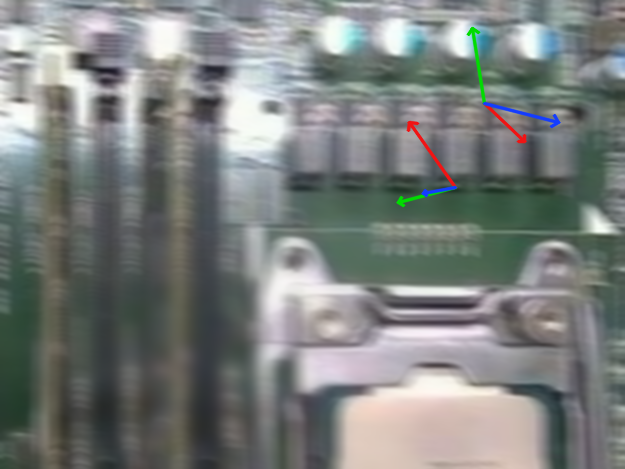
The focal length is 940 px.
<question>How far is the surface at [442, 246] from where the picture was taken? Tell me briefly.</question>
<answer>I'd estimate 205 millimetres.</answer>
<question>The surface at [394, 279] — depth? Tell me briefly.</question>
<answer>I'd say 202 millimetres.</answer>
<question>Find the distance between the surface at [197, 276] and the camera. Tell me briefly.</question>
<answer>Maybe 192 millimetres.</answer>
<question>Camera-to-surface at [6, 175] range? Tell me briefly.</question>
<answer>187 millimetres from the camera.</answer>
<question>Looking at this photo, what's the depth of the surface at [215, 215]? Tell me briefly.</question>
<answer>It's 192 millimetres away.</answer>
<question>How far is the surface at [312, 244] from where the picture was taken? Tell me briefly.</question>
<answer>Somewhere near 199 millimetres.</answer>
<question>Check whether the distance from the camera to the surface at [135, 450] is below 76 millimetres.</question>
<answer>no</answer>
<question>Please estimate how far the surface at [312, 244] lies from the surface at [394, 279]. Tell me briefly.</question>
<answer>19 millimetres or so.</answer>
